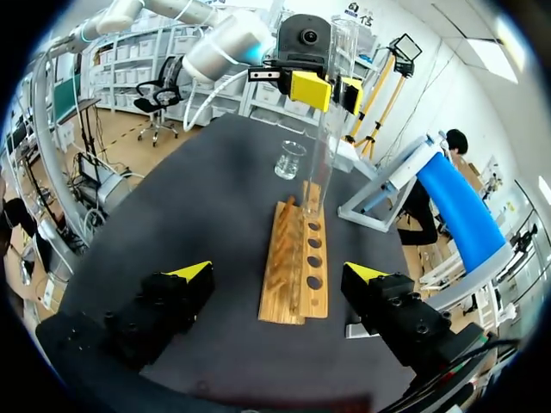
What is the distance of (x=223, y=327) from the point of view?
19.8 centimetres

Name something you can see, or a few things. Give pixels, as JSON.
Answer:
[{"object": "clear beaker", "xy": [290, 158]}]

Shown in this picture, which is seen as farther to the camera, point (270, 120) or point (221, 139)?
point (270, 120)

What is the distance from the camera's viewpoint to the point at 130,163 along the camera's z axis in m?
1.306

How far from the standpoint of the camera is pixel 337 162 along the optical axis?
0.597 metres

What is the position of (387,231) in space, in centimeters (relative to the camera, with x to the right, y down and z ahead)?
(31.1, 8.8, 44.9)

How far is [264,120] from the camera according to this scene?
6.224ft

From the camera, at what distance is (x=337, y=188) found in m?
0.521

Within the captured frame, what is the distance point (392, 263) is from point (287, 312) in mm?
300

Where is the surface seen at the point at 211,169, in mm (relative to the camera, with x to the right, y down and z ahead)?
(-167, -79, 421)

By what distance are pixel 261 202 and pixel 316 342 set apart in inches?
11.63

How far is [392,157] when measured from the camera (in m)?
2.291

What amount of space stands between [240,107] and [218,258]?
1.890 metres

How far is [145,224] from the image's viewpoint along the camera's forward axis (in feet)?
0.870

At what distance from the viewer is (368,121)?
2022 millimetres

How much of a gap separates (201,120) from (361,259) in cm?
218.8

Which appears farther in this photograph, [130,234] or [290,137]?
[290,137]

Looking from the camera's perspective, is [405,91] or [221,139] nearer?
[221,139]
